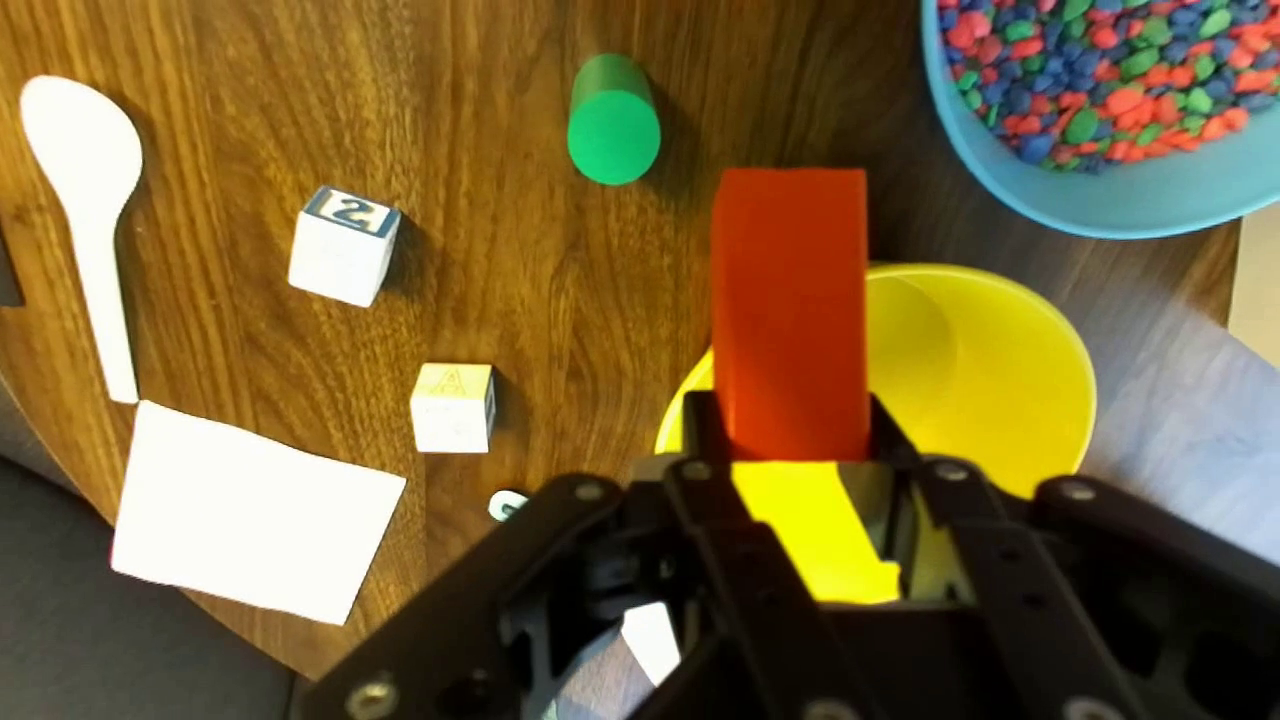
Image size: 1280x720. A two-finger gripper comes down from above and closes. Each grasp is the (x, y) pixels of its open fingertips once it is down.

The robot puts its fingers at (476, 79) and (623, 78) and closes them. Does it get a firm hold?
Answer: No

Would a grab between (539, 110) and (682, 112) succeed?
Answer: Yes

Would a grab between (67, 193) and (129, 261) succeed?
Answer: No

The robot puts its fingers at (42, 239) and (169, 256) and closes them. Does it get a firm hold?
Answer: Yes

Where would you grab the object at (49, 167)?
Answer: [[54, 227], [160, 238]]

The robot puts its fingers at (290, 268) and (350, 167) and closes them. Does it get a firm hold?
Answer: Yes

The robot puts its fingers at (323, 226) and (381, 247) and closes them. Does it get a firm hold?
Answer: No

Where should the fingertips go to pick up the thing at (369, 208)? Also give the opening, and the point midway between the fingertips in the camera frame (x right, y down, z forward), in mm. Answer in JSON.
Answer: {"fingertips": [[282, 214], [420, 258]], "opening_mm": 53, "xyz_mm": [-116, -50, 291]}

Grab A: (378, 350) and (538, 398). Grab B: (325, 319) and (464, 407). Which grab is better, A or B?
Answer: A

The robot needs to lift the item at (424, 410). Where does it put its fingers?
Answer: [[399, 393], [516, 395]]

